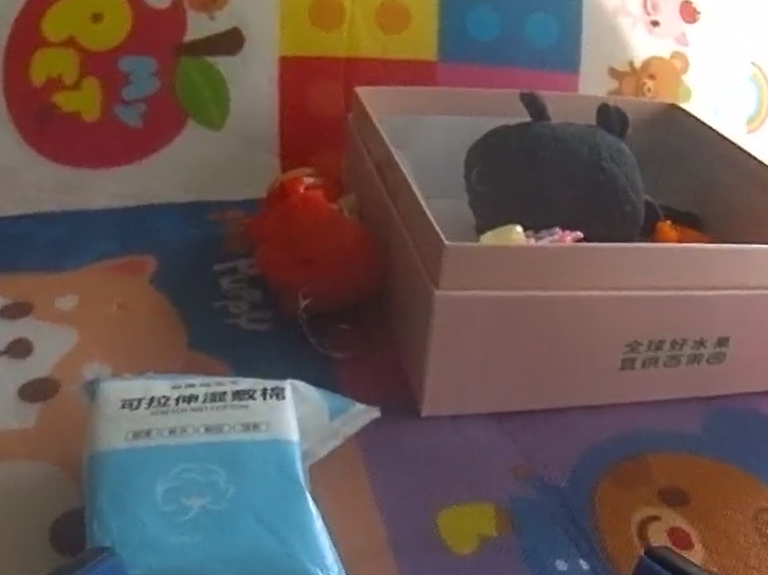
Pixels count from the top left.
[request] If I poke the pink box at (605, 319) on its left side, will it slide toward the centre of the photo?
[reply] no
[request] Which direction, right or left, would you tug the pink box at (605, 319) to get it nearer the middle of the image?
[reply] left
